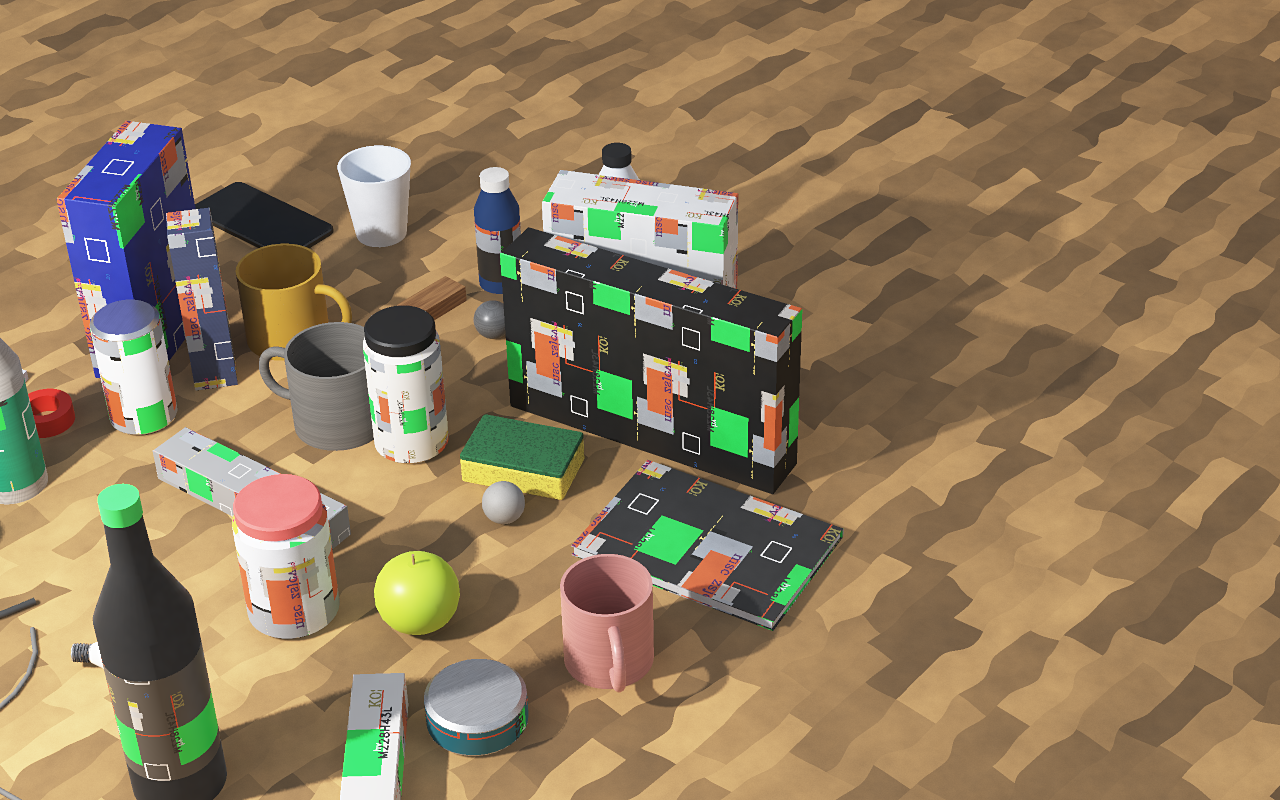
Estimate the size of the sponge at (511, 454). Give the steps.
Real size ≈ 11.0 cm
Endpoints: (465, 446), (579, 467)
Size in pixels = √((579 − 465)² + (467 − 446)²) = 116 px
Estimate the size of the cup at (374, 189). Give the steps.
Real size ≈ 11.1 cm
Endpoints: (374, 146), (374, 246)
Size in pixels = 246 − 146 = 100 px
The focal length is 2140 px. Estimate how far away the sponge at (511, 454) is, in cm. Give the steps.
Distance = focal length × real size / size in pixels = 2140 × 11.0 / 116 = 202.9 cm
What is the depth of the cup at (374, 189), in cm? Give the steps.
Distance = focal length × real size / size in pixels = 2140 × 11.1 / 100 = 237.5 cm
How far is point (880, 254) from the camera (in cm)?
232.5
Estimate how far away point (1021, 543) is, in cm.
195.1
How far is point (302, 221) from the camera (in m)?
2.382
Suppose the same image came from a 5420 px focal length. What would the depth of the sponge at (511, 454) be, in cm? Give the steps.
Distance = focal length × real size / size in pixels = 5420 × 11.0 / 116 = 514.0 cm
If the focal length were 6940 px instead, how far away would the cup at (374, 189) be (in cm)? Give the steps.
Distance = focal length × real size / size in pixels = 6940 × 11.1 / 100 = 770.3 cm
